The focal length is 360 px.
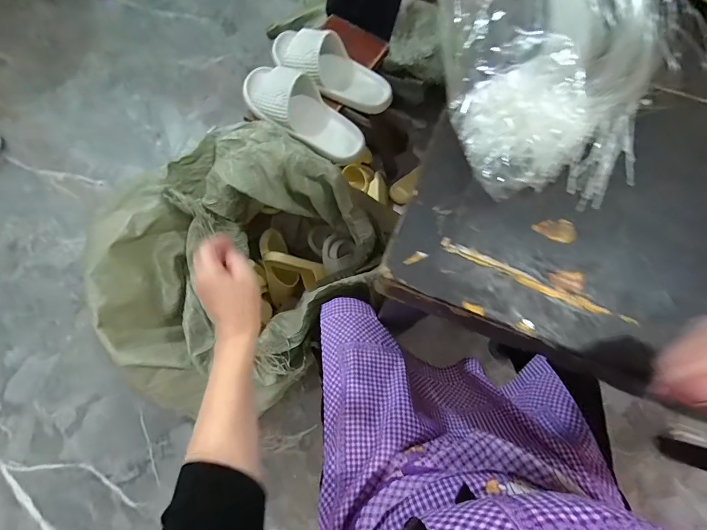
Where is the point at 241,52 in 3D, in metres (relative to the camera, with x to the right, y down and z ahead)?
(-0.503, -0.955, 1.600)

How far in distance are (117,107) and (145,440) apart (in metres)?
1.312

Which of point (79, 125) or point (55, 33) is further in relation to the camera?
point (55, 33)

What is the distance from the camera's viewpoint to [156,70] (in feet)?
5.081

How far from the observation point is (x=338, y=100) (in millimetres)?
750

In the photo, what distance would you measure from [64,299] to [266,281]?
81.7cm

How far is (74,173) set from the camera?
1381 mm

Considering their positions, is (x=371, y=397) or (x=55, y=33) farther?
(x=55, y=33)

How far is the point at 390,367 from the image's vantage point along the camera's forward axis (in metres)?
0.572

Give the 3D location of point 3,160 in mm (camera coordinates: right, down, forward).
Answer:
(-1363, -407, 1385)

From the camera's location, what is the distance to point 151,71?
1.545 meters

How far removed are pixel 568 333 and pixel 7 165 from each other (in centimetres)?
191.2

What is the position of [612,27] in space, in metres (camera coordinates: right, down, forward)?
(0.239, -0.220, 0.329)

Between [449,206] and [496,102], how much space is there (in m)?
0.085

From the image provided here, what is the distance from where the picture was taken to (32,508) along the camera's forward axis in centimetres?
103.7

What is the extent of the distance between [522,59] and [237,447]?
0.402 meters

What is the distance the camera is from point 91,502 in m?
1.011

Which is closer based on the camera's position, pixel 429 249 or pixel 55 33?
pixel 429 249

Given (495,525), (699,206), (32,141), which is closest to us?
(495,525)

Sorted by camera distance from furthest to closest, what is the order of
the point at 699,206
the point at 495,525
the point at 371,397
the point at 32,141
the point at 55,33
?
the point at 55,33 > the point at 32,141 > the point at 371,397 > the point at 699,206 > the point at 495,525

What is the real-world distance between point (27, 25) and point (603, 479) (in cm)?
264.2

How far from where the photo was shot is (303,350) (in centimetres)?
75.5

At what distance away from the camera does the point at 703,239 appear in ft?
0.985
